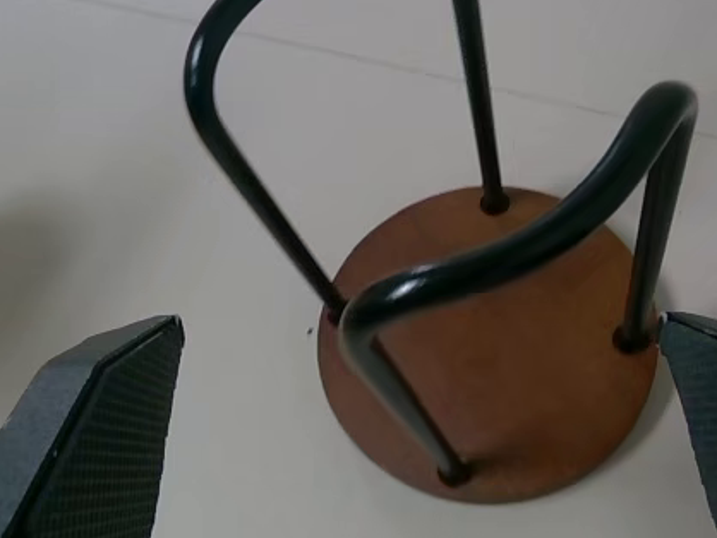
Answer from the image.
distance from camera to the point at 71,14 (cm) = 38
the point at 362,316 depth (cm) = 10
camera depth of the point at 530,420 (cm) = 20
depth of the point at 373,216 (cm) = 26
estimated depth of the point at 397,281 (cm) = 9
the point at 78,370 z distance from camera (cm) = 7
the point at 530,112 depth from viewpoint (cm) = 26
